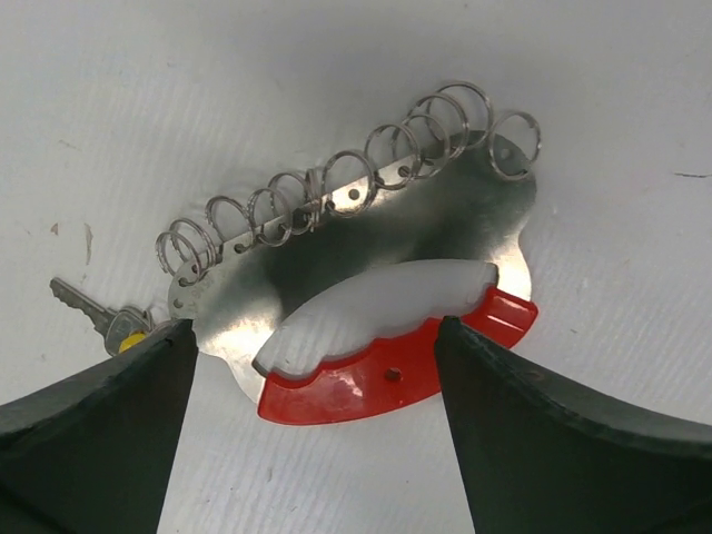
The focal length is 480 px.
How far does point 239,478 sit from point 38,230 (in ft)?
0.460

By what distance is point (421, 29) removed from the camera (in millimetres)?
170

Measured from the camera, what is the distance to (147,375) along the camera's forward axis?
10.1cm

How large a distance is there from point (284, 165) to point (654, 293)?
142 mm

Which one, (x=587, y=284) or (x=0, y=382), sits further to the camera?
(x=0, y=382)

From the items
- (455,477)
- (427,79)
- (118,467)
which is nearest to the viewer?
(118,467)

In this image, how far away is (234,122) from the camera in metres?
0.182

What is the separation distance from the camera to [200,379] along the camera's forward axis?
0.663ft

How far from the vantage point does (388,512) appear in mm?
204

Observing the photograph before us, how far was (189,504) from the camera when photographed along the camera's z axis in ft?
0.701

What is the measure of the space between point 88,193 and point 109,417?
14.0 centimetres

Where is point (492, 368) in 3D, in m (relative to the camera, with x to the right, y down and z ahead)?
(0.028, 0.021, 0.103)

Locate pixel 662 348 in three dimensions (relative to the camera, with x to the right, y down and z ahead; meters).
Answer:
(0.111, 0.030, 0.181)

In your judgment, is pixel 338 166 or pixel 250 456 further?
pixel 250 456

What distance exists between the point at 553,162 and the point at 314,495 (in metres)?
0.165

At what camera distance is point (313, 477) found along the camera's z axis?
0.205 m

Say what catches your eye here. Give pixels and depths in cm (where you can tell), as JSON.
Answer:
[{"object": "keyring", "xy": [369, 239]}, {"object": "red band", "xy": [369, 384]}, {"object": "metal plate", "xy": [468, 217], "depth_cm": 18.0}]

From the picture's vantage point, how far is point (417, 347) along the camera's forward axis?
18.9 cm
